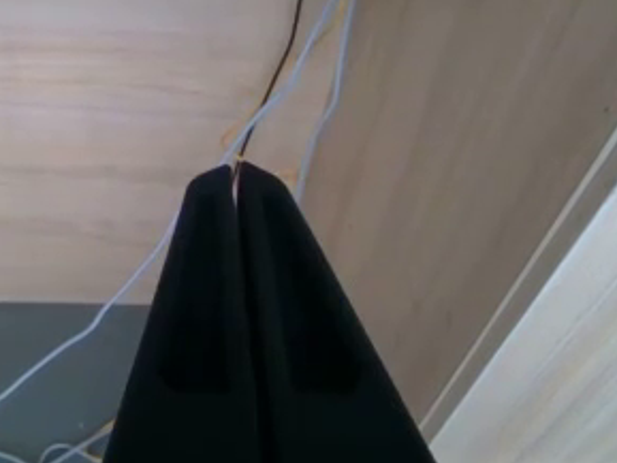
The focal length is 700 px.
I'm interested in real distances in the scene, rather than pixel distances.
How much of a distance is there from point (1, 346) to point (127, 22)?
22.23 inches

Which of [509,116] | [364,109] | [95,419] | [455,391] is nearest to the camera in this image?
[509,116]

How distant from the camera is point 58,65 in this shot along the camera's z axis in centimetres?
82.8

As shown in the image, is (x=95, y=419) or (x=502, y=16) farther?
(x=95, y=419)

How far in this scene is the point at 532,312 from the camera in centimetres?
48.4

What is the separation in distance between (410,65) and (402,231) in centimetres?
14.9

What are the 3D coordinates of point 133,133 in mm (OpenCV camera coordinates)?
(-234, -127, 915)

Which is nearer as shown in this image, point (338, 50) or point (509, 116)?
point (509, 116)

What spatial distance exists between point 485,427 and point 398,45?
1.129 ft

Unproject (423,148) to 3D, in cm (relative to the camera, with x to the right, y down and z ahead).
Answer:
(9.2, -6.9, 62.4)

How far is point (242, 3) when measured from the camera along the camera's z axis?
2.641 feet

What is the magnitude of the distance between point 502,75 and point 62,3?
20.09 inches

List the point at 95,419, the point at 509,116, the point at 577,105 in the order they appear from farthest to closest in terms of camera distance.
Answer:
the point at 95,419 > the point at 509,116 > the point at 577,105

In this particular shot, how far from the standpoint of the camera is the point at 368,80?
762 millimetres

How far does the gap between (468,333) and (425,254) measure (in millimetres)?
89

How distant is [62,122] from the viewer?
889 millimetres

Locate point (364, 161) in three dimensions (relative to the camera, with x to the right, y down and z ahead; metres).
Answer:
(0.052, -0.072, 0.768)

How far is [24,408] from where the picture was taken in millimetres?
1012

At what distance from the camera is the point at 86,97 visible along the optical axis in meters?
0.864

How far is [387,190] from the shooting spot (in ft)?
2.307

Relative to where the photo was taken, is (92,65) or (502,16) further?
(92,65)

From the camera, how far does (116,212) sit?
101.0 centimetres

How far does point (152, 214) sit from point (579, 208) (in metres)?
0.698
